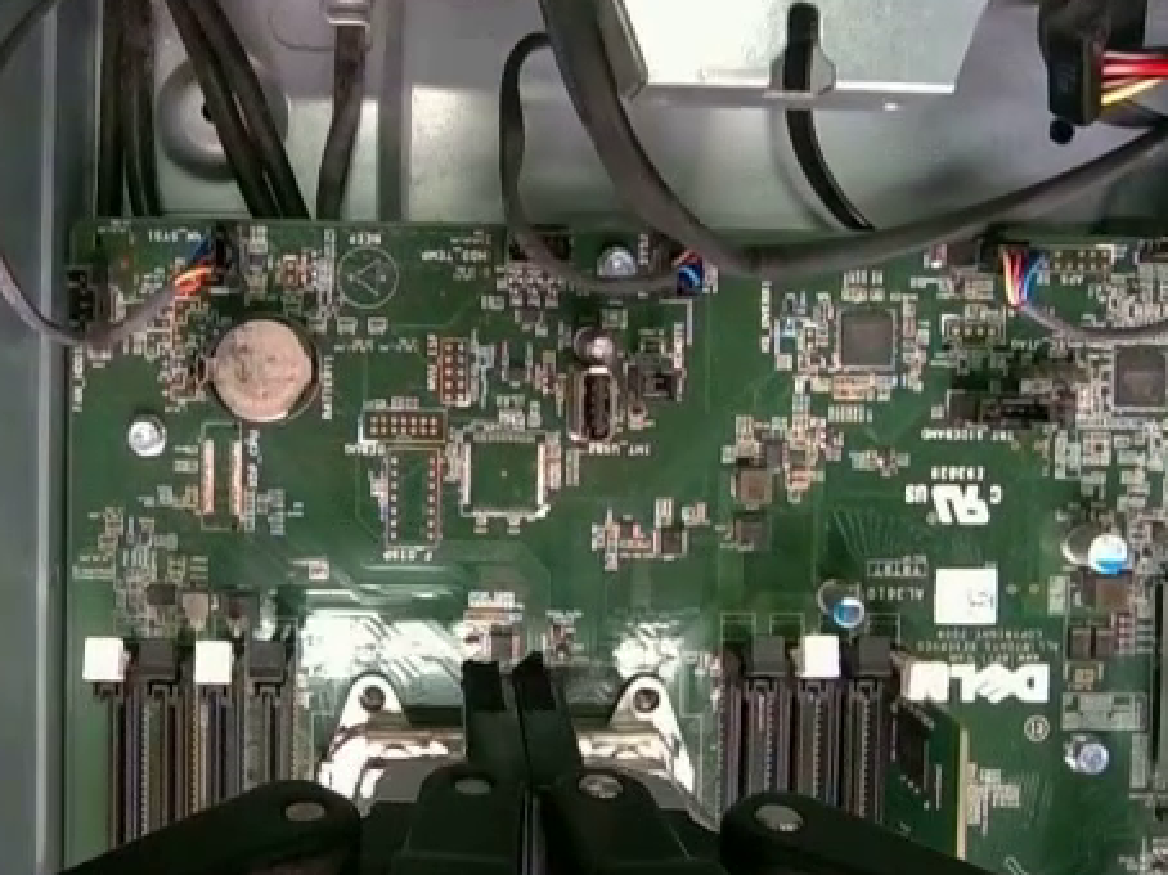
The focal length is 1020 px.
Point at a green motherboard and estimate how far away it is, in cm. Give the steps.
Pixel: (392, 456)
Opposite edges: (68, 554), (1160, 594)
Size in the image = sqrt((1160 - 68)^2 + (594 - 554)^2) = 1093 px
Real size: about 22.5 cm
Distance from the camera = focal length * real size / size in the image = 1020 * 22.5 / 1093 = 21.0 cm
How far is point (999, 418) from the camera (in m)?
0.203
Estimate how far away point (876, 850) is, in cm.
10.2
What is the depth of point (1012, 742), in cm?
21.0
